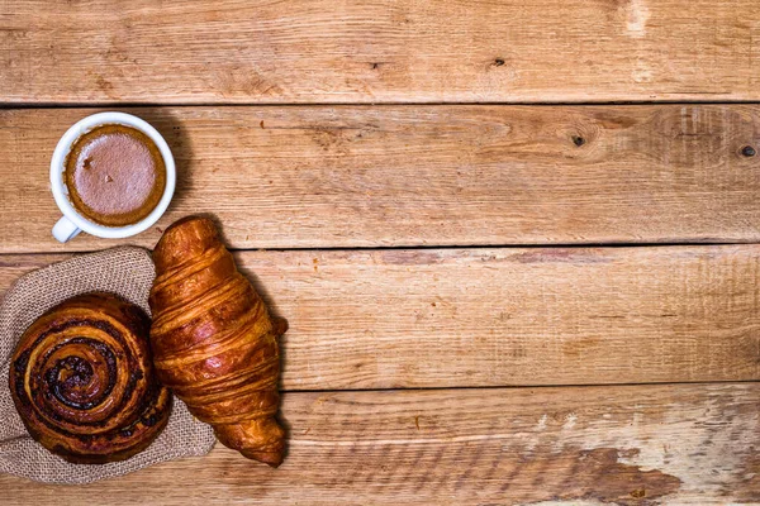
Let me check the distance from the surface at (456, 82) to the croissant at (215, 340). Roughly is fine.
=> Roughly 9 inches.
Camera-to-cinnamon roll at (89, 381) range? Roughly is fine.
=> Roughly 28 inches.
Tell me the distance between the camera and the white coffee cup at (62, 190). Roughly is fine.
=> Roughly 28 inches.
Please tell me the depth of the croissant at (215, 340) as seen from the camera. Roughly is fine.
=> Roughly 28 inches.
